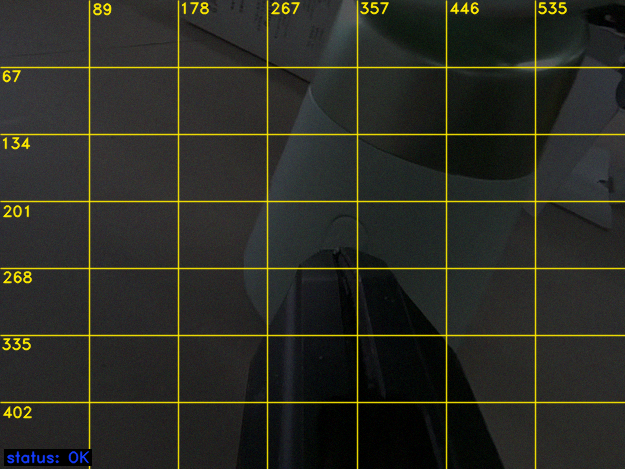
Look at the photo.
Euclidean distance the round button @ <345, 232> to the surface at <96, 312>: 6.9 cm
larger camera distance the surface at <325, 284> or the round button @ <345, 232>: The round button @ <345, 232>
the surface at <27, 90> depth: 19.1 cm
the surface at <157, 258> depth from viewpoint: 13.6 cm
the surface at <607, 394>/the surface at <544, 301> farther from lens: The surface at <544, 301>
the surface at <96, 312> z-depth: 11.6 cm
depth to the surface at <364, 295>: 7.3 cm
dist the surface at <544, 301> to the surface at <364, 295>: 13.6 cm
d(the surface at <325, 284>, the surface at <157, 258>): 7.6 cm
